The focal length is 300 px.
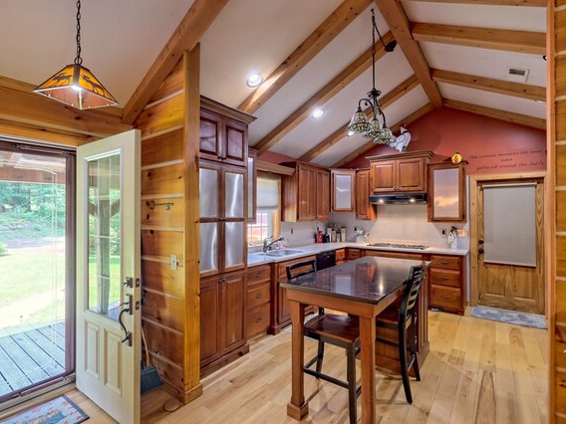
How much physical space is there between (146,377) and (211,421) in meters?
0.75

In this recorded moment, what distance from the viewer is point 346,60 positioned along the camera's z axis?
3.64 metres

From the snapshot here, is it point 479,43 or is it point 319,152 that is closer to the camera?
point 479,43

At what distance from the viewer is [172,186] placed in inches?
98.1

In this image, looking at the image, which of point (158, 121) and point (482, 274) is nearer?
point (158, 121)

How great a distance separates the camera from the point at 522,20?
240 centimetres

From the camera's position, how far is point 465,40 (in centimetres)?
280

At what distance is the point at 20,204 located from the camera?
8.82 feet

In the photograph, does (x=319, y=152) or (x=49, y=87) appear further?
(x=319, y=152)

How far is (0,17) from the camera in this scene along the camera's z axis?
180 cm

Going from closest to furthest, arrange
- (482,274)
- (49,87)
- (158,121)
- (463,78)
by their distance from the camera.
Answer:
(49,87)
(158,121)
(463,78)
(482,274)

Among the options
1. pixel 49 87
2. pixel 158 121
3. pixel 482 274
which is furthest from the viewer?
pixel 482 274

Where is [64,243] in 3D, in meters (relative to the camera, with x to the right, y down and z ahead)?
(-2.02, 0.29, 2.74)

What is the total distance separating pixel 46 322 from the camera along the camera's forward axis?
3257mm

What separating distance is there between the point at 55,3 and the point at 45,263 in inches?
89.4

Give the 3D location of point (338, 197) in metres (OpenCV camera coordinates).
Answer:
(1.04, -0.27, 5.73)

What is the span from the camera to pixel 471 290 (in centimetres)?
489

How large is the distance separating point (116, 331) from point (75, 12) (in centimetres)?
219

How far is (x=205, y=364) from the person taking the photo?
2779 mm

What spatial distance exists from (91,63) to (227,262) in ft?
6.62

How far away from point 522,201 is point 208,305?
15.6 ft

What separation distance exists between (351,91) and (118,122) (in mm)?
3011

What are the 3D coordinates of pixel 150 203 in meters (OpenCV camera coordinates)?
(-1.20, -0.08, 2.70)
